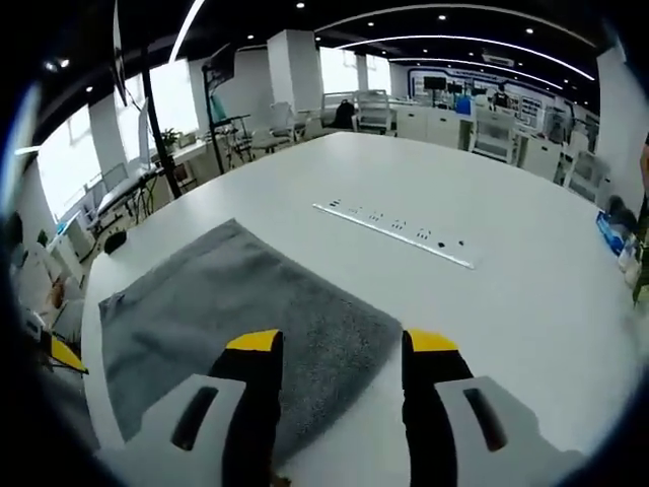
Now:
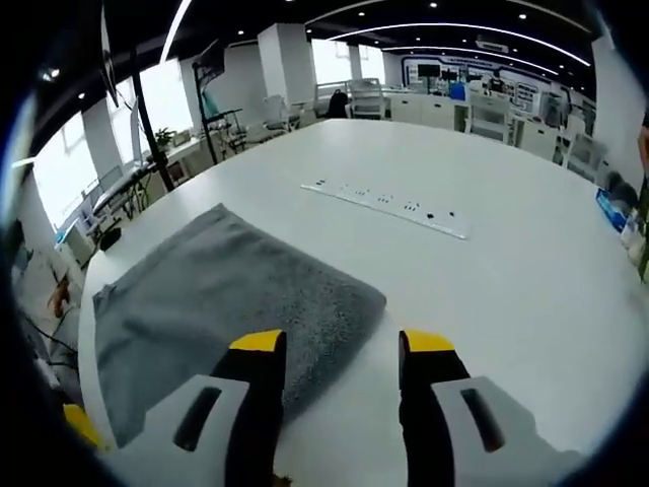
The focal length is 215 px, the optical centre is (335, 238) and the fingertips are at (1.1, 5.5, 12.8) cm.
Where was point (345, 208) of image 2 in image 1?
[359, 232]
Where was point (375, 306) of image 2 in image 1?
[392, 335]
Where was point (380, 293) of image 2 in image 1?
[398, 322]
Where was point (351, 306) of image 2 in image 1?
[370, 335]
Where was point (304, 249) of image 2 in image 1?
[324, 275]
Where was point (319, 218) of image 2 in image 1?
[336, 243]
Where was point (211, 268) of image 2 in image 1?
[227, 288]
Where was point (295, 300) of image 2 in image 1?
[318, 326]
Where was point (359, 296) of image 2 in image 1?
[378, 325]
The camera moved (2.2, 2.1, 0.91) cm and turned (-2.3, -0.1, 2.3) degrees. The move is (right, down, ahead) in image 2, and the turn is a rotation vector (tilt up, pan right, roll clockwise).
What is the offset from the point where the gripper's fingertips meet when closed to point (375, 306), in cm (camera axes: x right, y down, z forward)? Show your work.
In image 1: (392, 335)
Lens distortion: too large to triangulate
Depth ≈ 17.3 cm
Right of the camera ≈ 3.3 cm
Down from the camera ≈ 5.8 cm
Offset = (right, down, depth) − fingertips = (3.3, 5.8, 17.3) − (1.1, 5.5, 12.8) = (2.2, 0.3, 4.5) cm
Would closing now pinch that exact spot? no
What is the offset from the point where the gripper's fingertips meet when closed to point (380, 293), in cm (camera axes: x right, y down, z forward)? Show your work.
In image 1: (398, 322)
Lens distortion: too large to triangulate
Depth ≈ 18.1 cm
Right of the camera ≈ 3.9 cm
Down from the camera ≈ 4.9 cm
Offset = (right, down, depth) − fingertips = (3.9, 4.9, 18.1) − (1.1, 5.5, 12.8) = (2.8, -0.6, 5.3) cm
Would closing now pinch that exact spot? no
